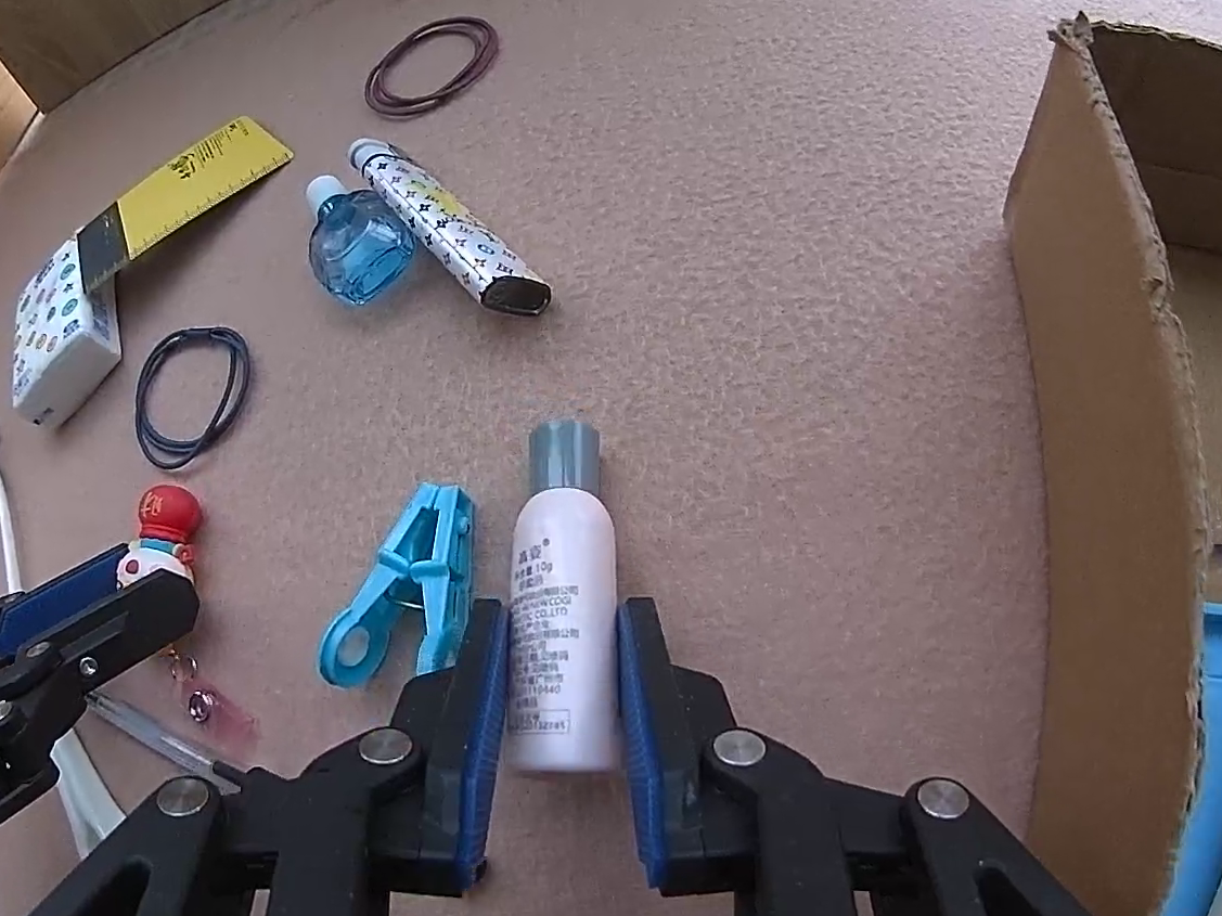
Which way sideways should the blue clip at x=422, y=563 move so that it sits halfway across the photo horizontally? right
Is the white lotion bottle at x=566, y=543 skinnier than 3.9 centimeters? yes
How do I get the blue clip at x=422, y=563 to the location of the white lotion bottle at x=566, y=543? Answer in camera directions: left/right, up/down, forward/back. right: 3.0 centimeters, up: 0.7 centimeters, back: 1.8 centimeters
